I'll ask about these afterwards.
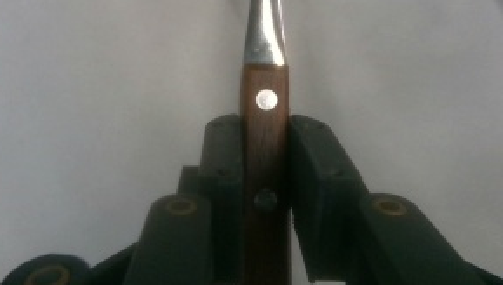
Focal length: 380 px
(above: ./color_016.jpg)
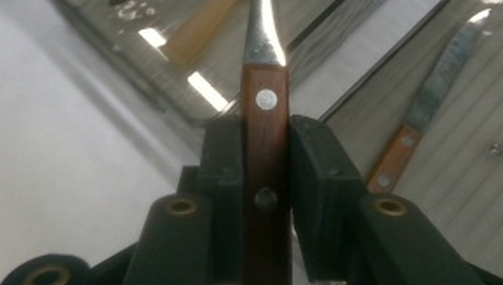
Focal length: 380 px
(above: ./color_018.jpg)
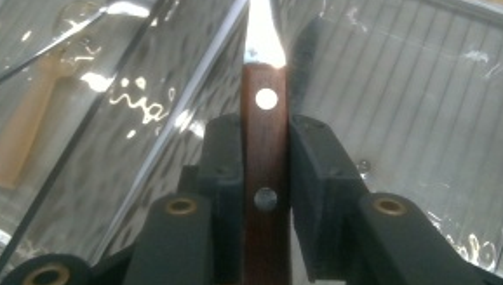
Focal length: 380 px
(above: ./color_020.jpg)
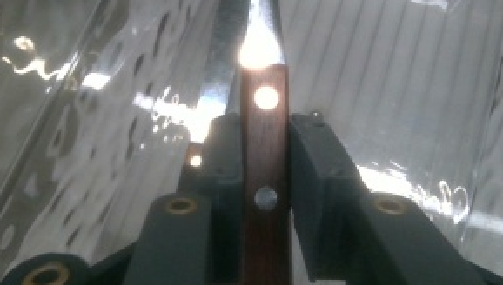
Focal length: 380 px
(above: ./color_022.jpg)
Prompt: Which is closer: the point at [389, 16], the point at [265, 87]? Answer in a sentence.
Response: When the point at [389, 16] and the point at [265, 87] are compared by distance to the camera, the closer is the point at [265, 87].

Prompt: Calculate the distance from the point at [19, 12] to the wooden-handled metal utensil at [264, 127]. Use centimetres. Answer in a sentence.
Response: Measured in 3D, the distance from the point at [19, 12] to the wooden-handled metal utensil at [264, 127] is 9.4 cm.

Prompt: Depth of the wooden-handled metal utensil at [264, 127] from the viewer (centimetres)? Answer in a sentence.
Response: From the lens, the wooden-handled metal utensil at [264, 127] is about 9.1 cm away.

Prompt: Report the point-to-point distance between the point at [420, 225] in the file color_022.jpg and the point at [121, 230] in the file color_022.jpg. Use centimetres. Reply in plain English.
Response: Straight-line distance, the point at [420, 225] in the file color_022.jpg to the point at [121, 230] in the file color_022.jpg: 13.6 cm.

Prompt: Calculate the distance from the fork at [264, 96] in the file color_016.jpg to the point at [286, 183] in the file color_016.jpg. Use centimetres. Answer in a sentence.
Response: The distance from the fork at [264, 96] in the file color_016.jpg to the point at [286, 183] in the file color_016.jpg is 2.1 cm.

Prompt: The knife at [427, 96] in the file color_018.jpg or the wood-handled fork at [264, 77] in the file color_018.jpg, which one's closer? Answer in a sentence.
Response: Checking the wood-handled fork at [264, 77] in the file color_018.jpg against the knife at [427, 96] in the file color_018.jpg, the one with less depth is the wood-handled fork.

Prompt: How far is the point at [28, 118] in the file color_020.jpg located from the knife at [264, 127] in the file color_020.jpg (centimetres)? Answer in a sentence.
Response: The distance separating the point at [28, 118] in the file color_020.jpg and the knife at [264, 127] in the file color_020.jpg is roughly 17.4 cm.

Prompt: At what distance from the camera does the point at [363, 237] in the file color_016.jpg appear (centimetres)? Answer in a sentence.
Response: Seen from the camera, the point at [363, 237] in the file color_016.jpg lies at a depth of 6.7 cm.

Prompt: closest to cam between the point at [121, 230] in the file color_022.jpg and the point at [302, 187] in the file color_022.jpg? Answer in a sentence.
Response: Looking at the point at [121, 230] in the file color_022.jpg and the point at [302, 187] in the file color_022.jpg, the camera sits closer to the point at [302, 187] in the file color_022.jpg.

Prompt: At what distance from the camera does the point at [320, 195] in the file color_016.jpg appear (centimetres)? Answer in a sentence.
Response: The distance from the camera to the point at [320, 195] in the file color_016.jpg is 7.2 cm.

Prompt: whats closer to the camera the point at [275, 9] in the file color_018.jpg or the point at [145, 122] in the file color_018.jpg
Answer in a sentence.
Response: Checking the point at [275, 9] in the file color_018.jpg against the point at [145, 122] in the file color_018.jpg, the one with less depth is the point at [275, 9] in the file color_018.jpg.

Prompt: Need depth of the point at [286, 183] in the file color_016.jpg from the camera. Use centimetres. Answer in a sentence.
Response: From the lens, the point at [286, 183] in the file color_016.jpg is about 9.0 cm away.

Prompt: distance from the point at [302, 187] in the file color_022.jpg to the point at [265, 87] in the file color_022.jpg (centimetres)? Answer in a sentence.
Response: Measured point to point, the point at [302, 187] in the file color_022.jpg and the point at [265, 87] in the file color_022.jpg are 2.5 cm apart.

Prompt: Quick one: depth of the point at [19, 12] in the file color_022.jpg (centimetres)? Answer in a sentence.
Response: Relative to the camera, the point at [19, 12] in the file color_022.jpg sits at a depth of 12.0 cm.

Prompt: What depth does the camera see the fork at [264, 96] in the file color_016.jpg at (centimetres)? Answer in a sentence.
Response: The camera's distance to the fork at [264, 96] in the file color_016.jpg comes out to 9.0 cm.

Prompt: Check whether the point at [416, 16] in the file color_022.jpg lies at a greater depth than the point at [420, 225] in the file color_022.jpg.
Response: Yes

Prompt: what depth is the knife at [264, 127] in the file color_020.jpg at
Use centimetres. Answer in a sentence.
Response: Looking through the camera, the knife at [264, 127] in the file color_020.jpg is about 9.0 cm away.

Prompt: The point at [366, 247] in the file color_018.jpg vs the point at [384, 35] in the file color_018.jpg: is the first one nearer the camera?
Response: Yes

